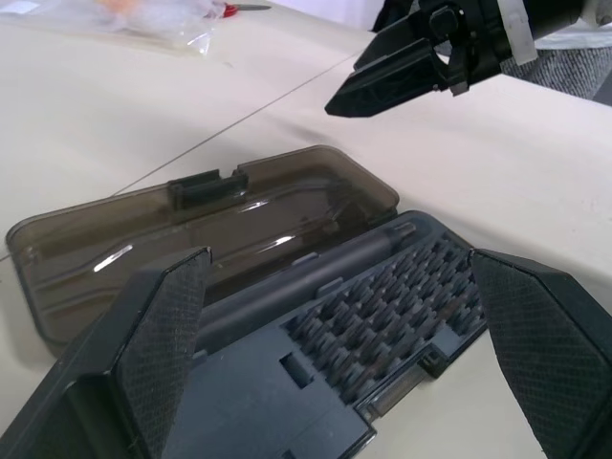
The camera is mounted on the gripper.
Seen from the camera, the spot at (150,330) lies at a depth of 6.5 cm.
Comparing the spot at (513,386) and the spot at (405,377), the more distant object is the spot at (405,377).
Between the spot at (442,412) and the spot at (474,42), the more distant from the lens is the spot at (474,42).
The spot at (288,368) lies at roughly 14.4 cm from the camera.
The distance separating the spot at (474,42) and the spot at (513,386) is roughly 17.6 cm.
